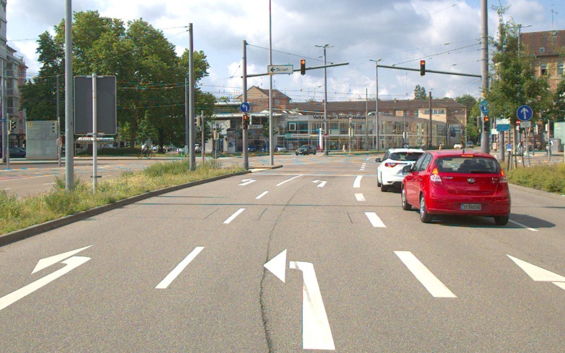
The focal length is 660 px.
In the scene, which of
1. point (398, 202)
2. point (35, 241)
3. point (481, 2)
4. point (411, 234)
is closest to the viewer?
point (35, 241)

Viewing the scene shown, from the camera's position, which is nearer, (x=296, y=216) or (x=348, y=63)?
(x=296, y=216)

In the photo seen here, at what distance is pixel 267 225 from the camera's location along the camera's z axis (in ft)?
41.5

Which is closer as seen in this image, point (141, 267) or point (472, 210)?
point (141, 267)

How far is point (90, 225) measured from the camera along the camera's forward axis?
12.1 metres

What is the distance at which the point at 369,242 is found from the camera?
10727mm

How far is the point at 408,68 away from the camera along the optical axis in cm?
3836

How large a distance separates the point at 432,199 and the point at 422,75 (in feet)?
85.6

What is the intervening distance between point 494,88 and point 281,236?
22.9 meters

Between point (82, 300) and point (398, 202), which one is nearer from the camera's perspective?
point (82, 300)

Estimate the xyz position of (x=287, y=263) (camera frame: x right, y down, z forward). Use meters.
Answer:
(0.06, 1.07, 8.62)

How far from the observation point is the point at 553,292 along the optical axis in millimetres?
7250

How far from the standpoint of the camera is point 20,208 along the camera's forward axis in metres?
13.6

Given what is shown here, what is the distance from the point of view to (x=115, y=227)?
39.2 ft

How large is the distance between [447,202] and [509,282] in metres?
5.53

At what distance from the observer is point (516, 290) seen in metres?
7.29

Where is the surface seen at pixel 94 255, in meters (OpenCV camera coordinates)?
(-2.56, 1.02, 8.97)

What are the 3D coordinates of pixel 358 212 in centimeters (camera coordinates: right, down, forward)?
(173, 79, 1526)

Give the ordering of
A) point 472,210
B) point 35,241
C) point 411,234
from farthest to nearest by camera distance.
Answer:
point 472,210 > point 411,234 > point 35,241

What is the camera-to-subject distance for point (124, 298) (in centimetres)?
668

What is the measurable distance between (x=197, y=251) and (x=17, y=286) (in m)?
2.79

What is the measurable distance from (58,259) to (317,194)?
12180 mm

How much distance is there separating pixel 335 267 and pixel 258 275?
44.5 inches
